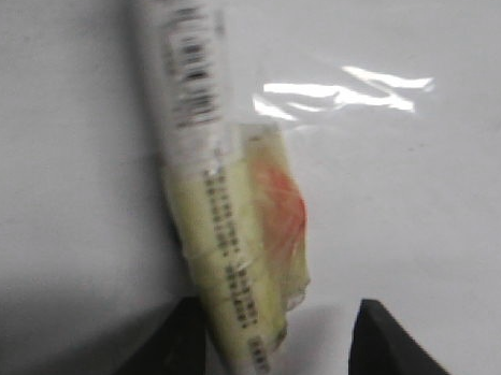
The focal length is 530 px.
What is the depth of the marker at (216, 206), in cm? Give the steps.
True span ≈ 1.6 cm
Opposite edges: (173, 216), (251, 199)
Span in the image = √((251 - 173)² + (216 - 199)²) = 80 px
Depth = focal length × true span / span in the image = 530 × 1.6 / 80 = 10.6 cm
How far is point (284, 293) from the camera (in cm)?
11.9
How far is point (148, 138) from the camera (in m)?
0.121
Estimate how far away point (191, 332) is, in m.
0.096
